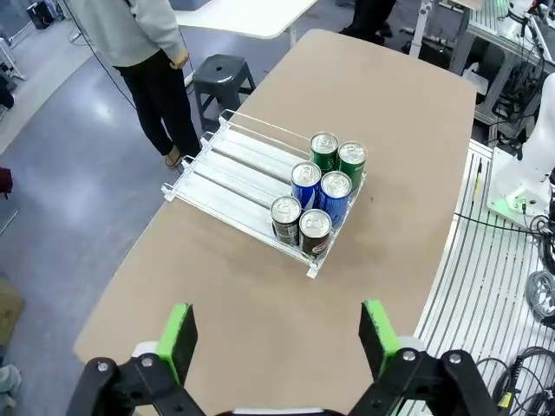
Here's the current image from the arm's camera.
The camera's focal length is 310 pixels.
The estimated width of the black can seen at (315, 224) is 0.047 meters.
The black can seen at (315, 224) and the blue-and-white can seen at (305, 173) are 0.089 meters apart.
From the viewpoint of this photo, the green can seen at (324, 143) is 0.549 meters away.
Between the black can seen at (315, 224) and the black stool seen at (220, 77), the one that comes first in depth is the black can.
